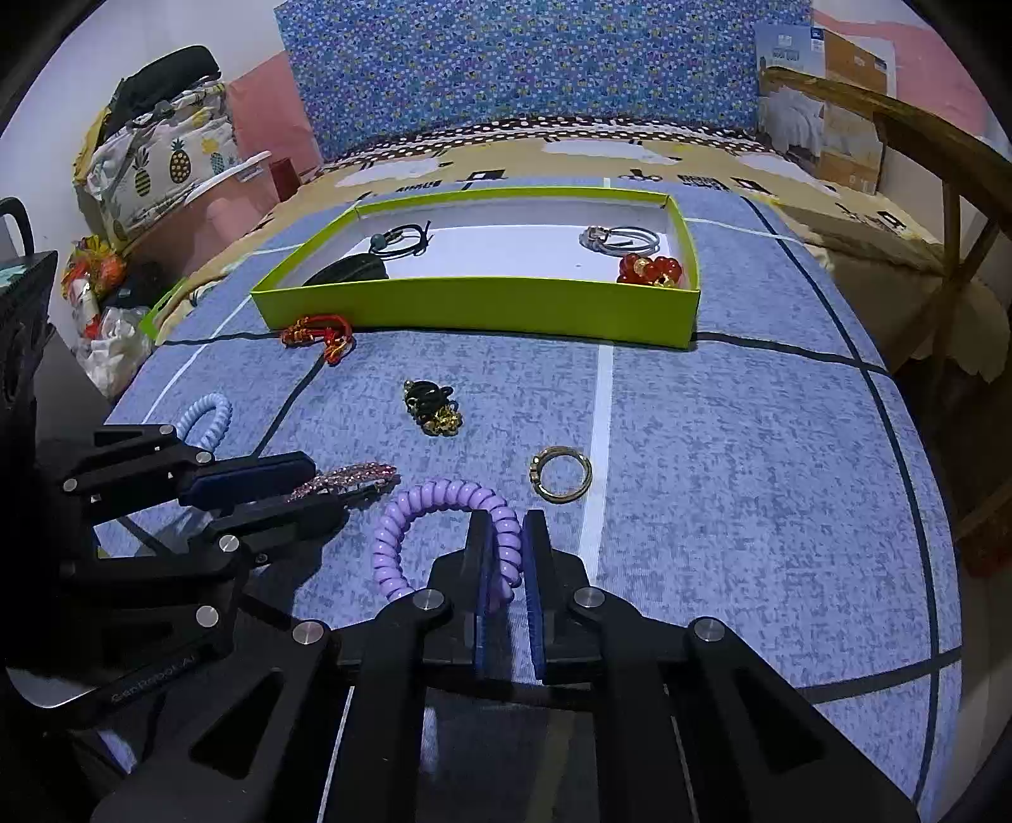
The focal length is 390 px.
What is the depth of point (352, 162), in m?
1.008
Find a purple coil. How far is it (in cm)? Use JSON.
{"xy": [437, 496], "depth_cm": 13.8}
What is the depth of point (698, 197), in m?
0.308
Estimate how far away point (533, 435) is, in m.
0.153
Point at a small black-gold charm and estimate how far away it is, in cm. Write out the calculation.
Position in the image: (427, 401)
Endpoints: (432, 382), (432, 435)
Size in pixels = 435 − 382 = 53 px
True size ≈ 2.2 cm
Depth = focal length × true size / size in pixels = 390 × 2.2 / 53 = 16.2 cm
